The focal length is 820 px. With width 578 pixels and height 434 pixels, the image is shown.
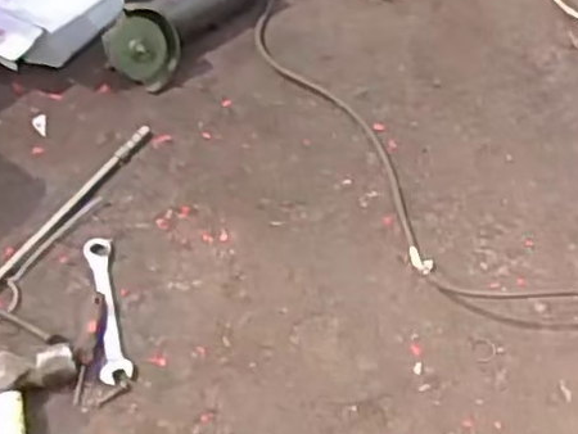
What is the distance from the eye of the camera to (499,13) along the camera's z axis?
1.215 m

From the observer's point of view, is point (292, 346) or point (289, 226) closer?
point (292, 346)

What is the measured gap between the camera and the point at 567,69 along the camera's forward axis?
1142mm

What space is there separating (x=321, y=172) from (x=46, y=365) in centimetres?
40.1

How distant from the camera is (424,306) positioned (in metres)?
0.884

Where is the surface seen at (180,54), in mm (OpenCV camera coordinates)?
(-144, -216, 1116)

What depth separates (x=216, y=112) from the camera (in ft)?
3.566

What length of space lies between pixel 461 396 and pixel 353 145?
1.210 ft

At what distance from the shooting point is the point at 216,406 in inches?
31.94

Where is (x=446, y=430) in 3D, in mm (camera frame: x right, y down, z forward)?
(155, 211, 799)

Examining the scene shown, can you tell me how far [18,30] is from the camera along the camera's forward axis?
1.090 meters

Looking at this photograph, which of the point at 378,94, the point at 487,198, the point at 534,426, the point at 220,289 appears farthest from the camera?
the point at 378,94

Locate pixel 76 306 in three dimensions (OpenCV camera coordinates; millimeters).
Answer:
(-226, 95, 891)

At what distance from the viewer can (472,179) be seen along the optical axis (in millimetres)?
1008

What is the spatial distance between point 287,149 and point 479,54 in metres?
0.326

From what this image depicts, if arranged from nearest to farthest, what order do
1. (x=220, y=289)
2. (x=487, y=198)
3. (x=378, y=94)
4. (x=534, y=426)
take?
(x=534, y=426) → (x=220, y=289) → (x=487, y=198) → (x=378, y=94)

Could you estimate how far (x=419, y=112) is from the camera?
1.083 meters

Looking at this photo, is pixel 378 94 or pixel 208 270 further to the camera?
pixel 378 94

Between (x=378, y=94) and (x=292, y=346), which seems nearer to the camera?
(x=292, y=346)

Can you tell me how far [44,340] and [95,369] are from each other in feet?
0.222

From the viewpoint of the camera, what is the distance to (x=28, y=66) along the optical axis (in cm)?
111.4

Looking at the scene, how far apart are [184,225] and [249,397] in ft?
0.764

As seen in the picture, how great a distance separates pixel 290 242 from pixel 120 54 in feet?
1.149
